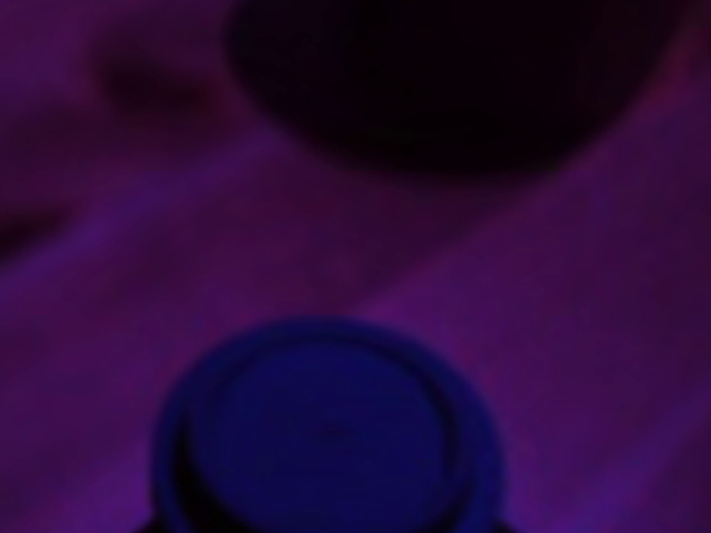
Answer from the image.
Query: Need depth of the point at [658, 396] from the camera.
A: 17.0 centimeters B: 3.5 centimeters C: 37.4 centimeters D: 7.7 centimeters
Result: A: 17.0 centimeters
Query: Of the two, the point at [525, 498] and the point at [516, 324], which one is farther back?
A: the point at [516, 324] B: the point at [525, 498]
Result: A: the point at [516, 324]
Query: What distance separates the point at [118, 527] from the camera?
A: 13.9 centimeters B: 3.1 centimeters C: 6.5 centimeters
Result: A: 13.9 centimeters
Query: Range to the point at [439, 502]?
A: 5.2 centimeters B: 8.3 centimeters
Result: B: 8.3 centimeters
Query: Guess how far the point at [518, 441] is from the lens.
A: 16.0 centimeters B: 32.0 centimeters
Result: A: 16.0 centimeters
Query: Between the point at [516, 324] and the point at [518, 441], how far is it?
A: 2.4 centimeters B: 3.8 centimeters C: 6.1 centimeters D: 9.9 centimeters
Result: A: 2.4 centimeters
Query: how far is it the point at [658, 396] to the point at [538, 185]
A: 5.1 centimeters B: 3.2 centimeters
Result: A: 5.1 centimeters
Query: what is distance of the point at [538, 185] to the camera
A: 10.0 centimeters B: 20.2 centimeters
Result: B: 20.2 centimeters
